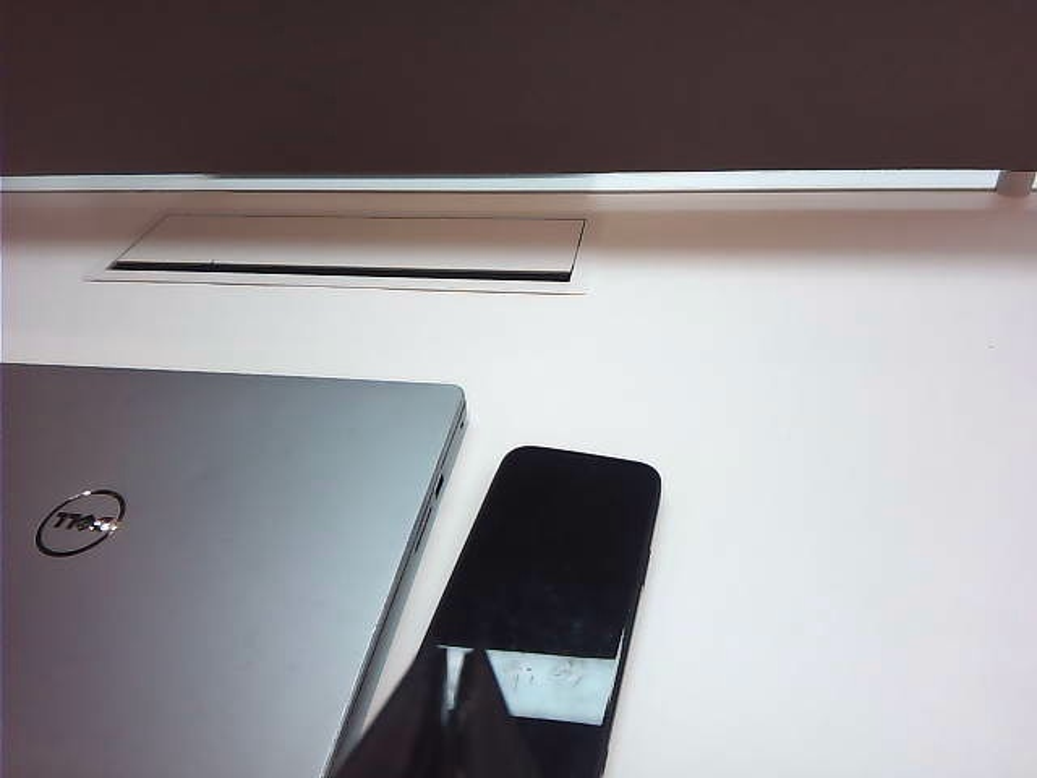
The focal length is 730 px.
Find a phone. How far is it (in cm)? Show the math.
Pixel: (541, 592)
Edge pixels: (447, 589), (630, 628)
Size in the image = √((630 − 447)² + (628 − 589)²) = 187 px
Actual size ≈ 8.0 cm
Depth = focal length × actual size ÷ size in the image = 730 × 8.0 ÷ 187 = 31.2 cm
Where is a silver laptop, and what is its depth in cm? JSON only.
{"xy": [214, 530], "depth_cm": 34.3}
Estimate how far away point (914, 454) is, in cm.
37.2
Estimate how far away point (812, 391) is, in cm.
41.6
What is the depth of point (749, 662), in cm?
29.4
